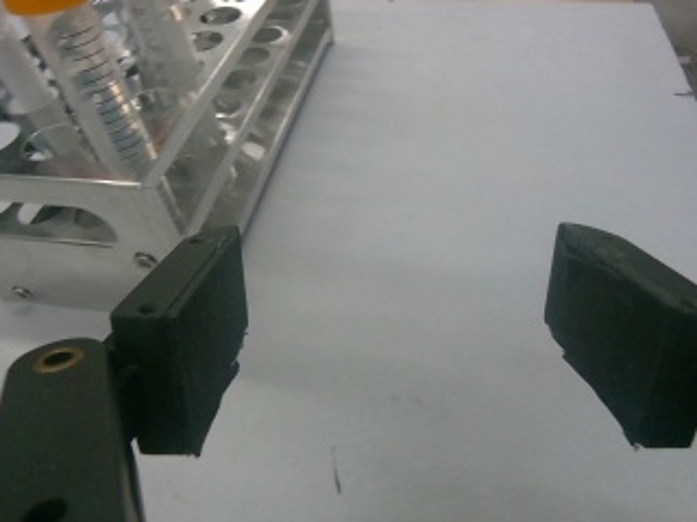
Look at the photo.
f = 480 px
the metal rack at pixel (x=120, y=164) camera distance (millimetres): 146
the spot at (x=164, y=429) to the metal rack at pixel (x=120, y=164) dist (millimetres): 101
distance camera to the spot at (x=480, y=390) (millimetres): 167
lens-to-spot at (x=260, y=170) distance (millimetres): 232
